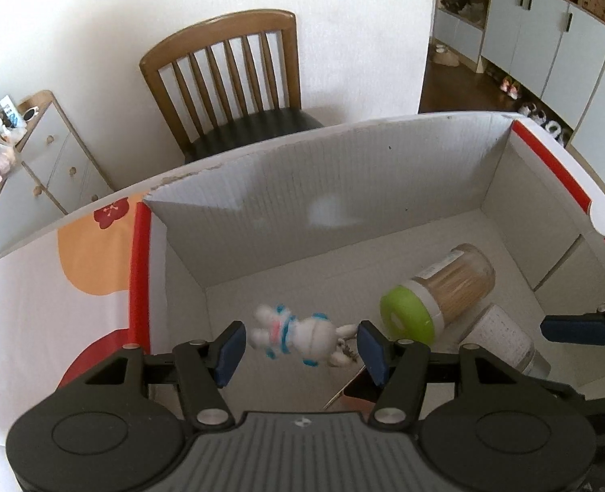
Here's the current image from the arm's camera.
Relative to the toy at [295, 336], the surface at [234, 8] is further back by 19.6 in.
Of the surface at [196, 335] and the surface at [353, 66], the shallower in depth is the surface at [196, 335].
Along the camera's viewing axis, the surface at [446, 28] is 74.5 in out.
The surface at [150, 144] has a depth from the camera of 35.9 in.
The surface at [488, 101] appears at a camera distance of 65.3 in.
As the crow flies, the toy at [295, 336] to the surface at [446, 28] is 114.0 in.
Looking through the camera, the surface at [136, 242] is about 5.6 in away.
